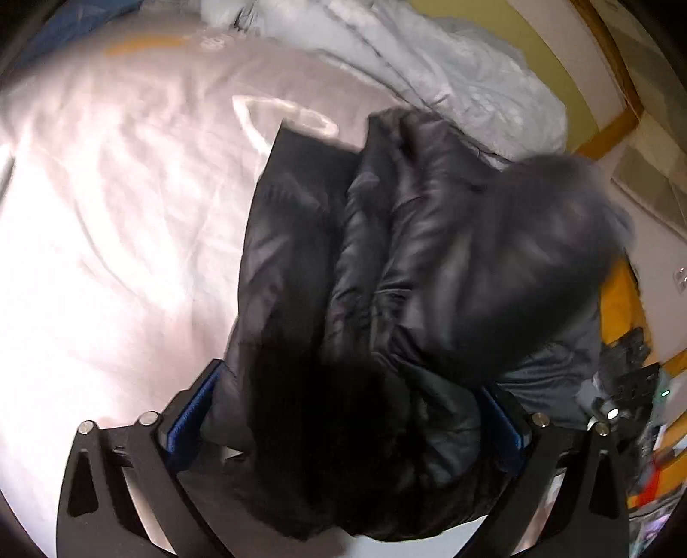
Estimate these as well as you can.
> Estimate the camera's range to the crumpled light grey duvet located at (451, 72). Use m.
It's 0.416 m away.
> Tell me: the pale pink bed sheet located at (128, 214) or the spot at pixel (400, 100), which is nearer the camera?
Should be the pale pink bed sheet located at (128, 214).
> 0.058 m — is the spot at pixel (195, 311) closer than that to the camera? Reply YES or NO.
NO
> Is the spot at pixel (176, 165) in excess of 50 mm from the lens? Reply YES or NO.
YES
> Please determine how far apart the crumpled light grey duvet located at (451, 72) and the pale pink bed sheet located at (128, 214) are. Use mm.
It's about 660 mm.
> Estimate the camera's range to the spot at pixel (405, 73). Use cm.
That's 37.9 cm.
